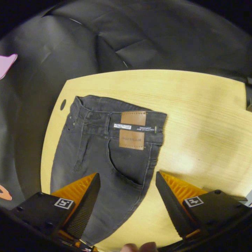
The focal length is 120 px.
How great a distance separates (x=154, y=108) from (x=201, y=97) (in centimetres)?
7.7

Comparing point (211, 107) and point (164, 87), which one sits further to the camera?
point (164, 87)

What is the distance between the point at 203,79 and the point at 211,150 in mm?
116

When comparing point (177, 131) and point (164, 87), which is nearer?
point (177, 131)

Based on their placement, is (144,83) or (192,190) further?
(144,83)

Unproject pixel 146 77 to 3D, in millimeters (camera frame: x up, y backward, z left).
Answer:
(104, -193, -39)

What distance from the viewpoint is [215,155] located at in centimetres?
9.9

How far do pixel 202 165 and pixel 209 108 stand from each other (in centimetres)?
8.4

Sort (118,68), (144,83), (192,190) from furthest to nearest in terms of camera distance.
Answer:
(118,68) > (144,83) > (192,190)

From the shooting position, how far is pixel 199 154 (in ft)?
0.373

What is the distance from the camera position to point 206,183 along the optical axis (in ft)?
0.313

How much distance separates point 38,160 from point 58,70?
596mm

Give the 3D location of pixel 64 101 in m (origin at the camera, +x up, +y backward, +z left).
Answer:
(0.117, -0.409, 0.257)

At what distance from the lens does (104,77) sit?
276mm

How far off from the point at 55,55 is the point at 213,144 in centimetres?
67.4

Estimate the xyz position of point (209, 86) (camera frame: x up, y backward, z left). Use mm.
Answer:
(66, -118, -120)

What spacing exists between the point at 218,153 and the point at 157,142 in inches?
3.41

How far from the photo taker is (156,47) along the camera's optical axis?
49.3 centimetres

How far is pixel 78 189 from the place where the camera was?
0.090 m

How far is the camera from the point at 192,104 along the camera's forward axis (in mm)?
134

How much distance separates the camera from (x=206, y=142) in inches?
4.41

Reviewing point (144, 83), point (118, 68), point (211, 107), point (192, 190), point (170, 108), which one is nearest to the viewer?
point (192, 190)

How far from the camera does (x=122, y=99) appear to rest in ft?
0.698
